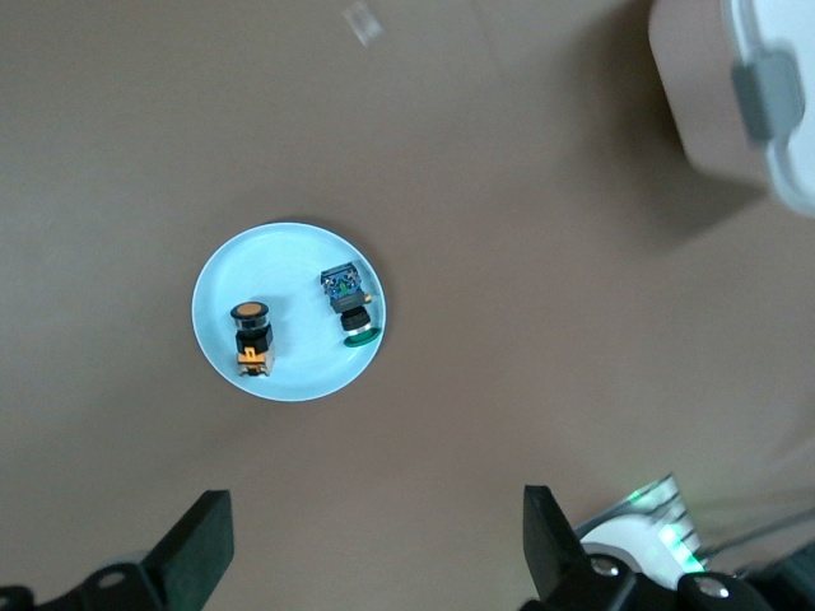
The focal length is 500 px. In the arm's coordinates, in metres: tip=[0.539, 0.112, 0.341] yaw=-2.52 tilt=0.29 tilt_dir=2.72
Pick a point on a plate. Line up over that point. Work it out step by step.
Plate: at (290, 262)
Where the gripper would land: (348, 265)
Error right in the image ≈ -0.056 m
Error up in the image ≈ 0.001 m
Image right, in the arm's axes = (cos(yaw), sin(yaw)) = (cos(-2.52), sin(-2.52)) = (-0.813, -0.582)
Image up, in the arm's axes = (-sin(yaw), cos(yaw)) = (0.582, -0.813)
Move = error right × image right + error up × image up = -0.056 × (-0.813, -0.582) + 0.001 × (0.582, -0.813) = (0.046, 0.032) m
Target = tip + move = (0.539, 0.112) + (0.046, 0.032) = (0.585, 0.144) m
Length of the move = √(0.046² + 0.032²) = 0.056 m
Lined up already (within 0.02 m)? 0.056 ≥ 0.02, so no
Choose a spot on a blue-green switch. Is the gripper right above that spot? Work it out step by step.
Blue-green switch: at (348, 303)
Where the gripper would land: (348, 265)
Error right in the image ≈ -0.003 m
Error up in the image ≈ -0.036 m
Image right, in the arm's axes = (cos(yaw), sin(yaw)) = (cos(-2.52), sin(-2.52)) = (-0.813, -0.582)
Image up, in the arm's axes = (-sin(yaw), cos(yaw)) = (0.582, -0.813)
Move = error right × image right + error up × image up = -0.003 × (-0.813, -0.582) + (-0.036) × (0.582, -0.813) = (-0.019, 0.031) m
Target = tip + move = (0.539, 0.112) + (-0.019, 0.031) = (0.520, 0.143) m
Length of the move = √((-0.019)² + 0.031²) = 0.036 m
Lined up (within 0.02 m)? 0.036 ≥ 0.02, so no
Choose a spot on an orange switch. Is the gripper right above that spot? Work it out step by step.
Orange switch: at (251, 337)
Where the gripper would land: (348, 265)
Error right in the image ≈ -0.096 m
Error up in the image ≈ -0.062 m
Image right, in the arm's axes = (cos(yaw), sin(yaw)) = (cos(-2.52), sin(-2.52)) = (-0.813, -0.582)
Image up, in the arm's axes = (-sin(yaw), cos(yaw)) = (0.582, -0.813)
Move = error right × image right + error up × image up = -0.096 × (-0.813, -0.582) + (-0.062) × (0.582, -0.813) = (0.042, 0.106) m
Target = tip + move = (0.539, 0.112) + (0.042, 0.106) = (0.581, 0.218) m
Length of the move = √(0.042² + 0.106²) = 0.114 m
Lined up (within 0.02 m)? 0.114 ≥ 0.02, so no
